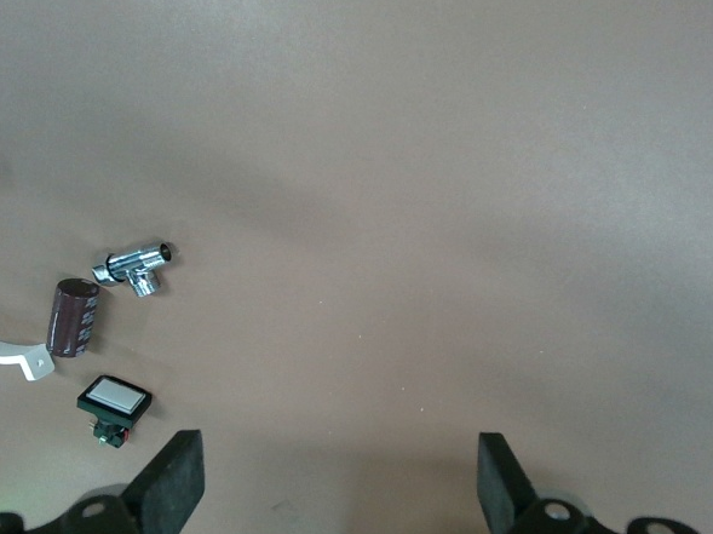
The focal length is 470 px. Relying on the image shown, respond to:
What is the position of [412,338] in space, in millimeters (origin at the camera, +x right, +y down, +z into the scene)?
(45, 58, 379)

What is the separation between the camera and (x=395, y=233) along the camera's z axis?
355mm

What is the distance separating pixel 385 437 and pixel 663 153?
1.018ft

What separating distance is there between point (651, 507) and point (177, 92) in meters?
0.523

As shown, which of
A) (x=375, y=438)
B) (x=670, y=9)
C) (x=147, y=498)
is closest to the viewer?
(x=147, y=498)

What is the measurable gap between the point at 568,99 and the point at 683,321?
192 millimetres

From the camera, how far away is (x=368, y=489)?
0.429m

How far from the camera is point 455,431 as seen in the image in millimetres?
400

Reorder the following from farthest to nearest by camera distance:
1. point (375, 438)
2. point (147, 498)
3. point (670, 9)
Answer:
point (375, 438) > point (670, 9) > point (147, 498)

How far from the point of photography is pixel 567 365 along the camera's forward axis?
1.218 feet

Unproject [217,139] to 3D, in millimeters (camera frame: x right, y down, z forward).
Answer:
(-102, -93, 350)

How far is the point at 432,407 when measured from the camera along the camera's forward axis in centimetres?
39.6

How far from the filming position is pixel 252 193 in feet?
1.178

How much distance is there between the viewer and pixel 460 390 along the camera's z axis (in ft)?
1.274

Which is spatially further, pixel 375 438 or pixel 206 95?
pixel 375 438

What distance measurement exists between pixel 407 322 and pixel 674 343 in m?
0.210

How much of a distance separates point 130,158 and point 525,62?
0.964 ft

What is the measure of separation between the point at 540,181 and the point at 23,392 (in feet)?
1.603

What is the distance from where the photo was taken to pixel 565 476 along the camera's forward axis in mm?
402

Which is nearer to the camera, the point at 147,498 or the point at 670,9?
the point at 147,498

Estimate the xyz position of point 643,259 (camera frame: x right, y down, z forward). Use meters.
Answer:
(0.213, -0.005, 0.340)

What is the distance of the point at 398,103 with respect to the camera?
1.078ft

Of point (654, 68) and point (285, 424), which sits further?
point (285, 424)
